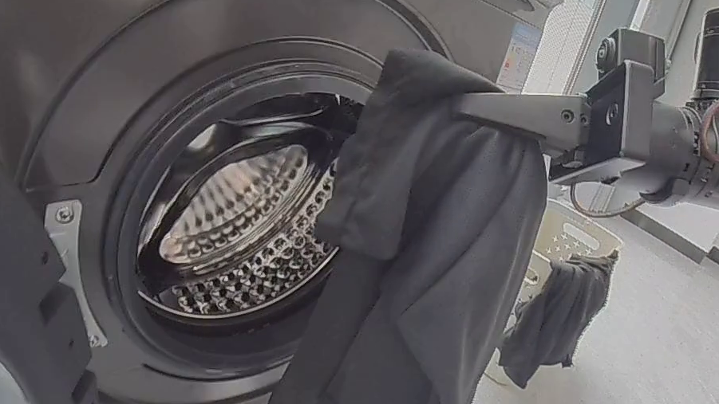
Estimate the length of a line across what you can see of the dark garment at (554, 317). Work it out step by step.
True size ≈ 29.2 cm
Opposite edges: (517, 385), (589, 257)
Size in pixels = √((589 − 517)² + (385 − 257)²) = 147 px
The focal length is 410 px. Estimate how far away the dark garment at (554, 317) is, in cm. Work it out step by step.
Depth = focal length × true size ÷ size in pixels = 410 × 29.2 ÷ 147 = 81.4 cm
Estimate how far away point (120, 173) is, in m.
0.234
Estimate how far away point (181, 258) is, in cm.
61.5
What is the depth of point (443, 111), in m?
0.214
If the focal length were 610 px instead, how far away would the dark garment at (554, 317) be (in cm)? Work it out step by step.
Depth = focal length × true size ÷ size in pixels = 610 × 29.2 ÷ 147 = 121.2 cm
